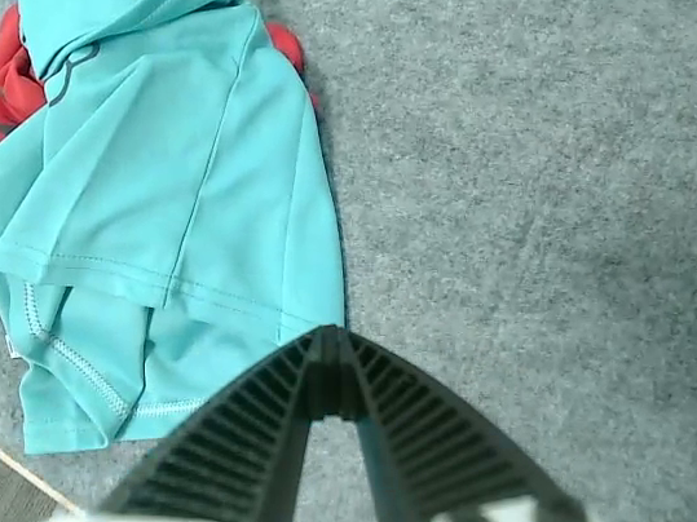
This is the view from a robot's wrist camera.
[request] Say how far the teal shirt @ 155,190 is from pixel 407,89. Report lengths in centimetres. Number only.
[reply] 13.9
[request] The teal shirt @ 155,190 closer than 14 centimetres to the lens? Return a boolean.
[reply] false
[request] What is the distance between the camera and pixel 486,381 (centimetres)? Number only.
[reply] 28.2
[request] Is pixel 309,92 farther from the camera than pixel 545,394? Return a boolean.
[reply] true
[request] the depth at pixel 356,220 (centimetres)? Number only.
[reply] 30.6
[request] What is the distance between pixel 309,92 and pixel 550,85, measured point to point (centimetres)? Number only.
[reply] 12.7
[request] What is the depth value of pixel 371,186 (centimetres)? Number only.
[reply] 30.6
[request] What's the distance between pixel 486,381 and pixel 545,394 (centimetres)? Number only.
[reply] 2.7
